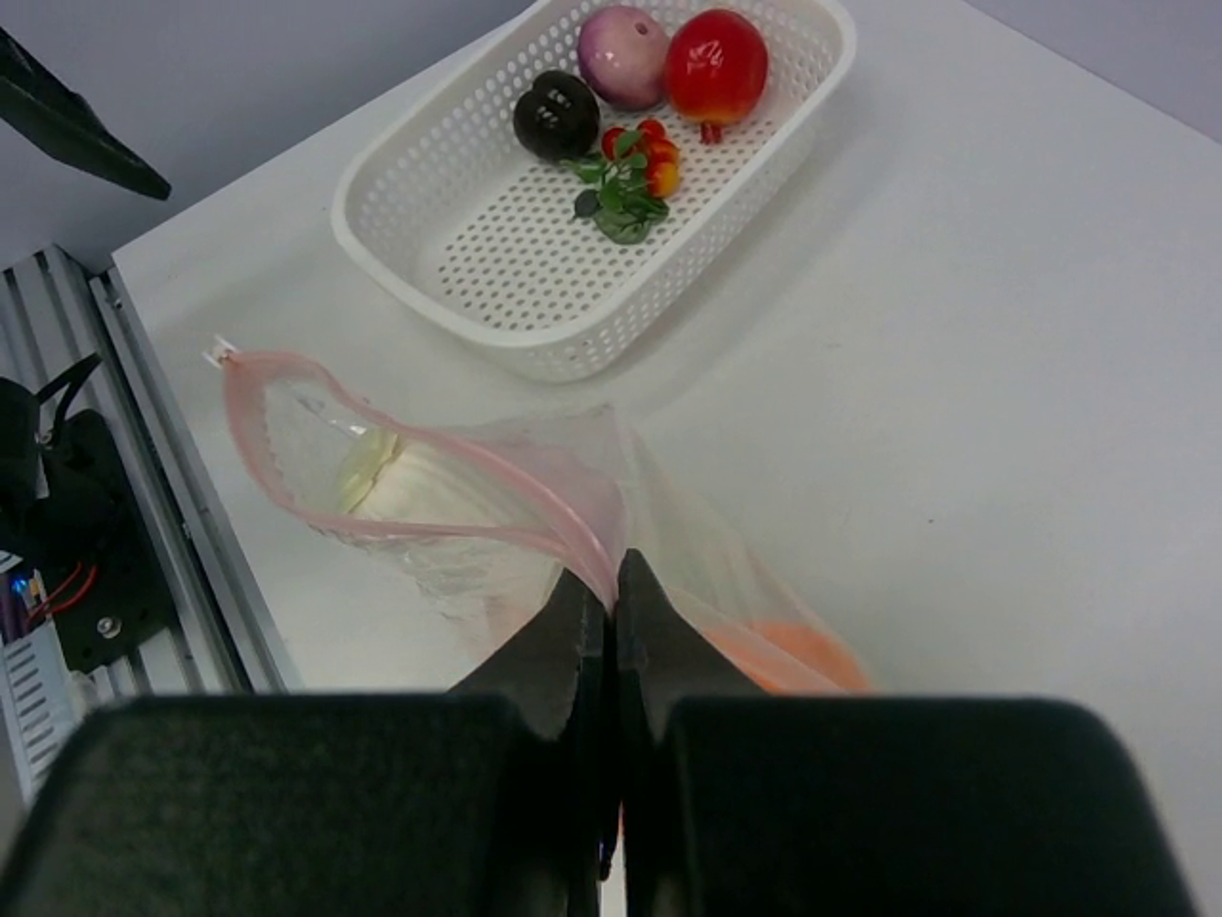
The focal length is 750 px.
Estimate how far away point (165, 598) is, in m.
0.47
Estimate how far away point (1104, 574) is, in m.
0.40
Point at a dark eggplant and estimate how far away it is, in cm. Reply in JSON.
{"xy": [558, 125], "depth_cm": 55.5}
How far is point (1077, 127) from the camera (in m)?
0.53
